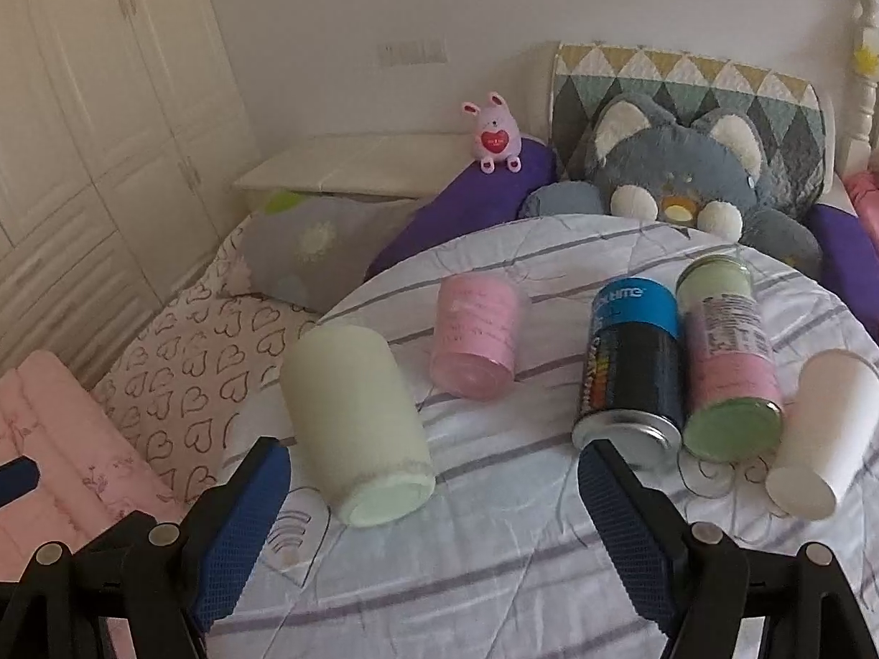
The pink cup — how wide is it in reality (millimeters)?

52 millimeters wide.

What would the pink cup measure tip to tip (millimeters)?

I'd put the pink cup at 84 millimeters.

Say how far the grey plush pillow seen at [306, 250] is from the green-and-pink can seen at [733, 387]. [millimeters]

roughly 1029 millimeters

Range to the green-and-pink can (millimeters)?

198 millimeters from the camera.

How far off is the grey plush pillow from whoever took this picture (millimeters)?

It's roughly 1077 millimeters from the lens.

